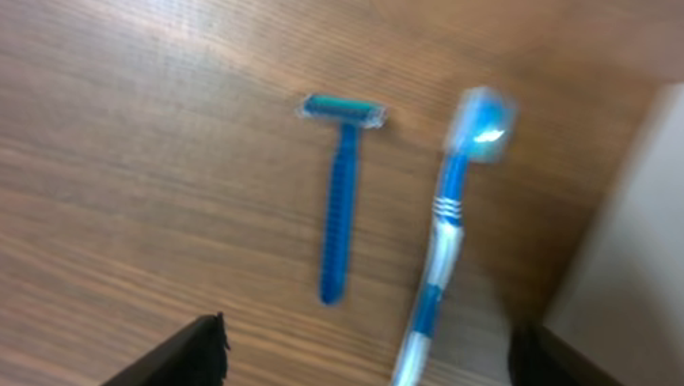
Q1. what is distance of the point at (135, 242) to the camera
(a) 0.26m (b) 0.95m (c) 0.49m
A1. a

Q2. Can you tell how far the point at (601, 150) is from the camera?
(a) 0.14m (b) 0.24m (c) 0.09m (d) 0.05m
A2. b

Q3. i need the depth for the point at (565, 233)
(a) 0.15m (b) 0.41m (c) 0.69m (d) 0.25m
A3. d

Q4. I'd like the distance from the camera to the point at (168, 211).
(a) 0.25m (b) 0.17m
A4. a

